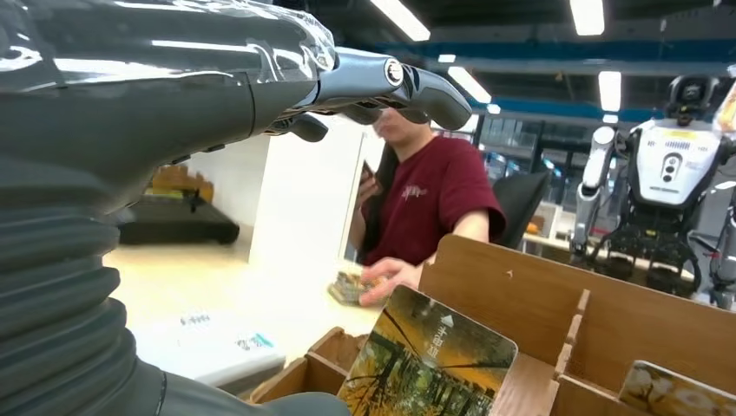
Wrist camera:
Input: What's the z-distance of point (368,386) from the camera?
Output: 0.156 m
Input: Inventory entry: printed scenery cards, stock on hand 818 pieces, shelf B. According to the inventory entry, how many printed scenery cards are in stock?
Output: There are 818 pieces in stock.
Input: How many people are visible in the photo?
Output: There is one person visible.
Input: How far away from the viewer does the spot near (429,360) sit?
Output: 0.151 m
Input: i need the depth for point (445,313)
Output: 0.155 m
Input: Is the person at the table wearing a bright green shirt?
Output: No, it's dark red.
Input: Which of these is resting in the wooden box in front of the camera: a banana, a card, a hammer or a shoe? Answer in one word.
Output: Card
